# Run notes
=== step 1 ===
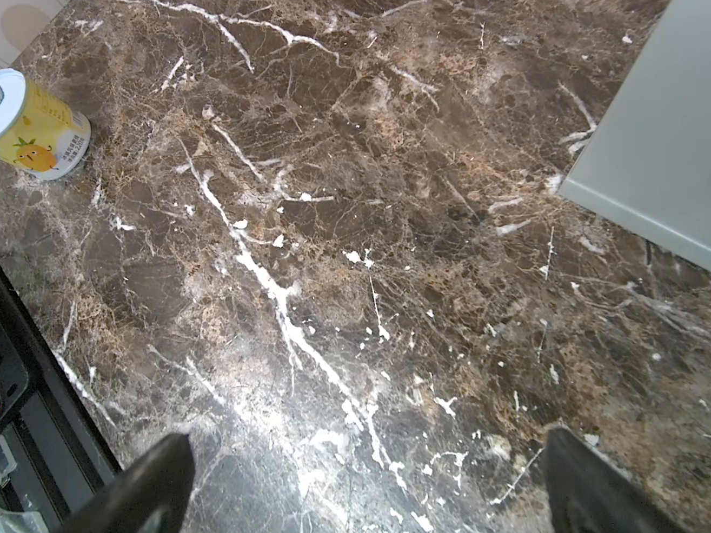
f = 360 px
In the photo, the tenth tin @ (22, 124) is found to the left of the gripper.
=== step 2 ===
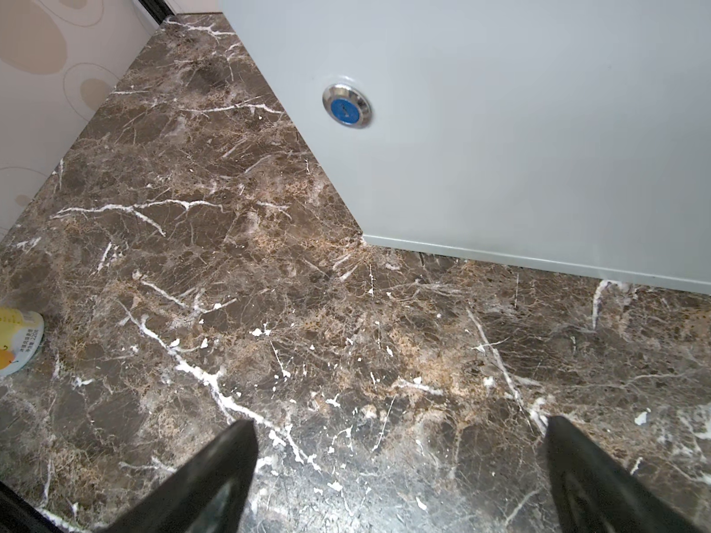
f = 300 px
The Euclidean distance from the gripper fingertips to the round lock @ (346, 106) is 5.6 inches.
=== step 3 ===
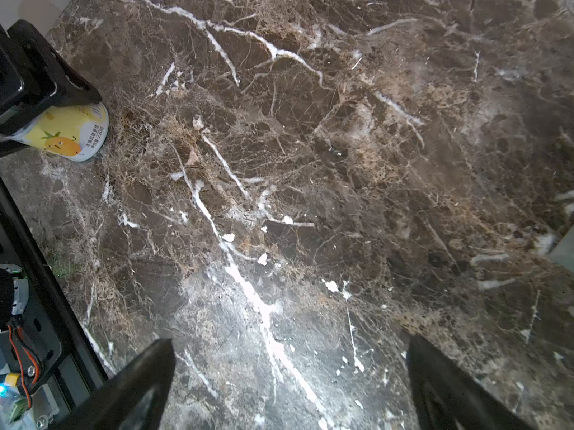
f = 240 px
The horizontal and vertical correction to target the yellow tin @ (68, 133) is 9.0 inches left and 1.7 inches up.
